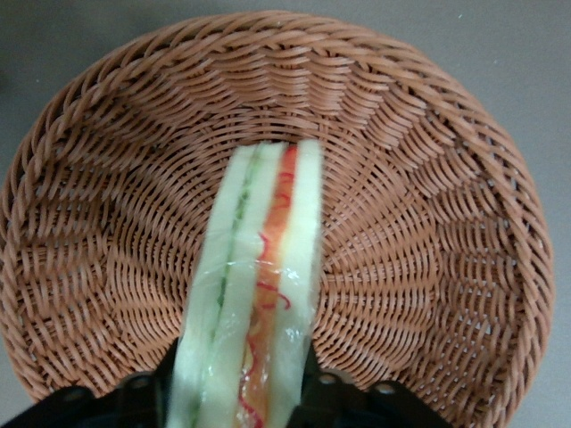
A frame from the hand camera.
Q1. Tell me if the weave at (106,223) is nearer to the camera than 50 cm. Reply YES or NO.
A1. YES

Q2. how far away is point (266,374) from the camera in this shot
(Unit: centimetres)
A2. 12.2 cm

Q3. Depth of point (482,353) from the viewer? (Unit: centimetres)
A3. 19.3 cm

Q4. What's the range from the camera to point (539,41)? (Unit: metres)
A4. 0.196 m

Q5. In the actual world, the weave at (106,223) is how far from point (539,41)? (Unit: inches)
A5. 11.0 in

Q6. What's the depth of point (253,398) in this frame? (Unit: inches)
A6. 4.7 in

